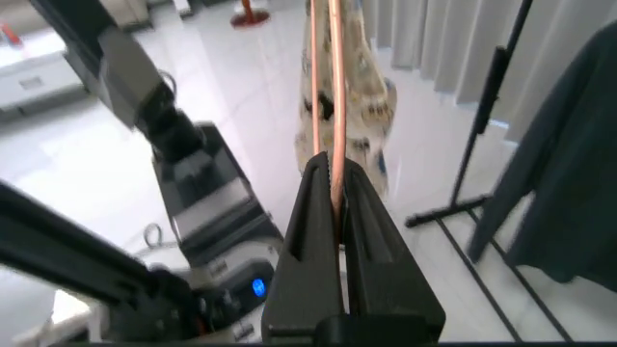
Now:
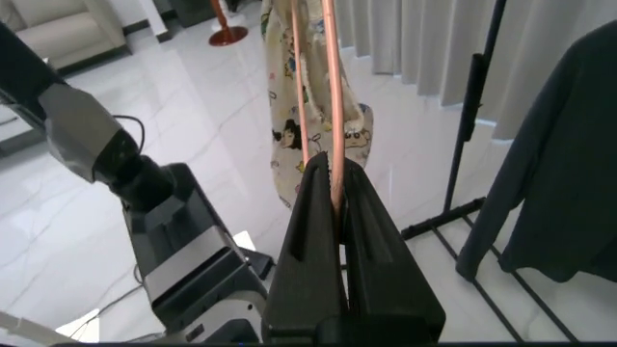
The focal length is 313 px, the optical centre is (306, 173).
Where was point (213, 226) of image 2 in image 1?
[238, 177]
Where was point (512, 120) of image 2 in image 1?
[526, 121]
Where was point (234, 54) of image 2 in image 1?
[254, 37]
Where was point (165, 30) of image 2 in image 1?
[187, 6]
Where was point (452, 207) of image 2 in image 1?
[458, 200]
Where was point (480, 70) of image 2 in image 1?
[501, 63]
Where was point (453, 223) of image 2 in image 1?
[458, 215]
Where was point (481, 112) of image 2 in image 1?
[496, 110]
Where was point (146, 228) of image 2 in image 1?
[174, 177]
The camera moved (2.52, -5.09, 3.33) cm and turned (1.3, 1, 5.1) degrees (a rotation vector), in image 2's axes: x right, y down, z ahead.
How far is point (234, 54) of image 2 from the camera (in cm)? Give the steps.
Match in image 1: (254, 37)
Lens distortion: small
Corrected for the turn = (254, 37) rotated by (-1.3, -1, -5.1) degrees = (237, 50)
Parallax in y = 50 - 54 = -4 px, too small to triangulate
Depth by eye ~ 277.7 cm
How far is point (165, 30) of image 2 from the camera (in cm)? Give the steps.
Match in image 1: (187, 6)
Lens distortion: small
Corrected for the turn = (187, 6) rotated by (-1.3, -1, -5.1) degrees = (168, 25)
Parallax in y = 25 - 30 = -5 px, too small to triangulate
Depth by eye ~ 341.8 cm
